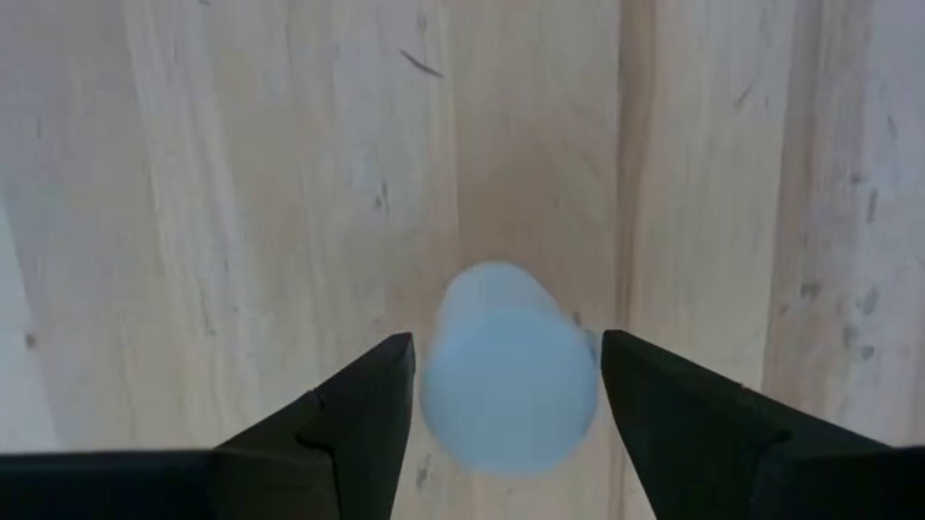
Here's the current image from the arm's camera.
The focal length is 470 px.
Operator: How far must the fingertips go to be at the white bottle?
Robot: 2.7cm
